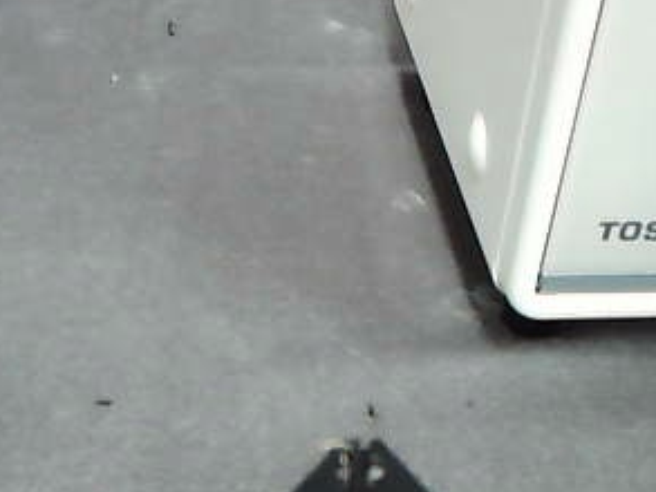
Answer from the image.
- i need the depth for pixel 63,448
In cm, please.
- about 26.4cm
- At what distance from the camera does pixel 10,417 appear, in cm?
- about 27.1cm
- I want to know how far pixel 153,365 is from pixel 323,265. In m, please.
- about 0.070m
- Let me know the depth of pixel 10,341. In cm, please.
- about 29.5cm
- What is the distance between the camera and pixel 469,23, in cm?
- about 30.9cm
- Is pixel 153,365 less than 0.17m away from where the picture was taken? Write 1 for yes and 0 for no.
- 0
